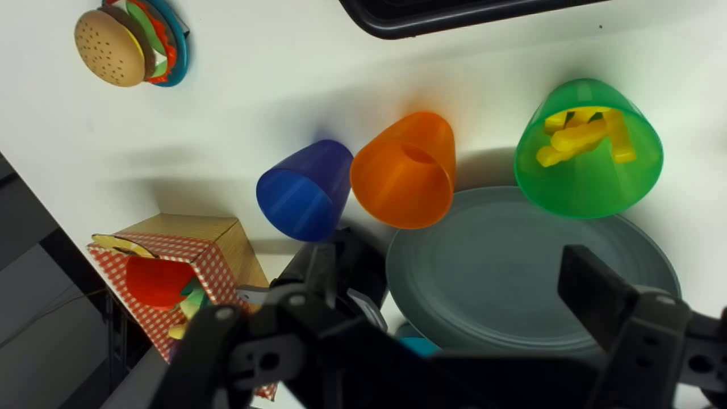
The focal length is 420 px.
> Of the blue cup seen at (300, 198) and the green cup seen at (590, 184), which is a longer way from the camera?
the blue cup
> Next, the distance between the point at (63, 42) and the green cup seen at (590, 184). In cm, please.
54.1 centimeters
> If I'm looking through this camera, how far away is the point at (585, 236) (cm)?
36.6 centimeters
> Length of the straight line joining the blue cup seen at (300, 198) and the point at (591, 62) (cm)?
27.3 centimeters
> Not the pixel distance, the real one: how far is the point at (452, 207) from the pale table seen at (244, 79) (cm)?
23.5 centimeters
